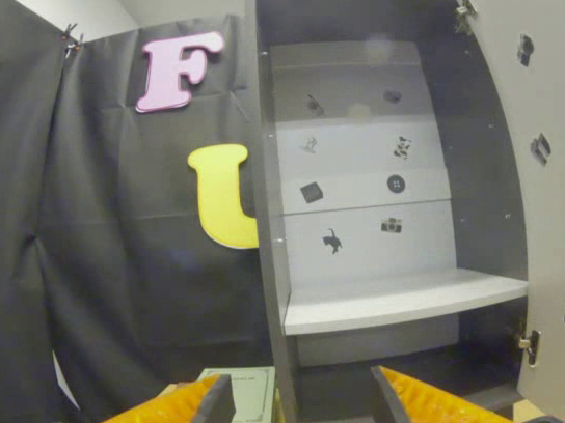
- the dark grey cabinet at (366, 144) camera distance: 738 mm
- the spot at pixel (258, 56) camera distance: 452 mm
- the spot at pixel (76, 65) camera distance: 1052 mm
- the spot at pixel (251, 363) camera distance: 888 mm
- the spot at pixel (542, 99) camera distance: 315 mm
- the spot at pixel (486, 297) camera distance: 390 mm
